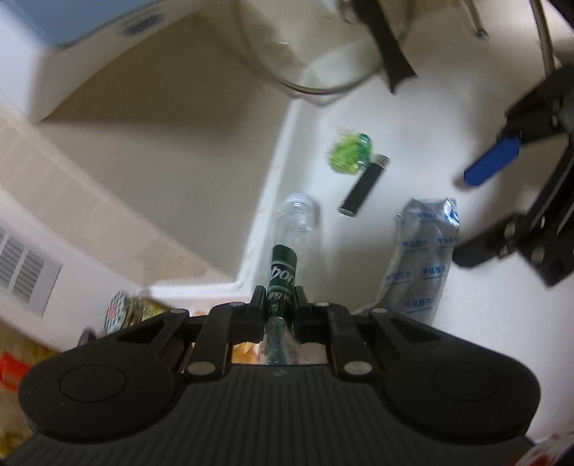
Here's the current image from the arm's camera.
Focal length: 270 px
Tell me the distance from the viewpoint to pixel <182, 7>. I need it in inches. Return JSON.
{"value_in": 6.8}
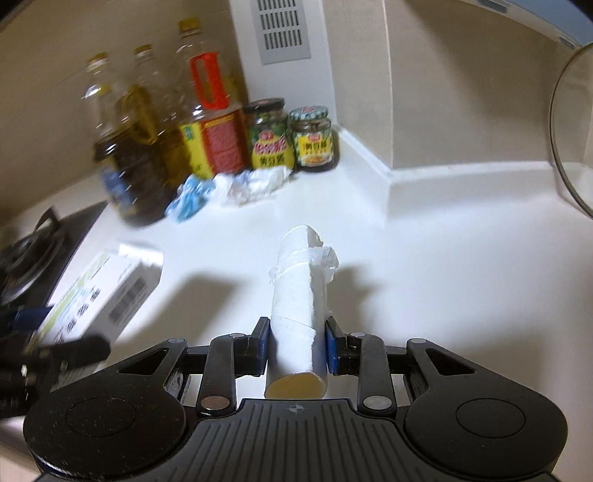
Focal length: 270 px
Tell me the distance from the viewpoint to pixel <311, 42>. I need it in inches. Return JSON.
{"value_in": 13.8}
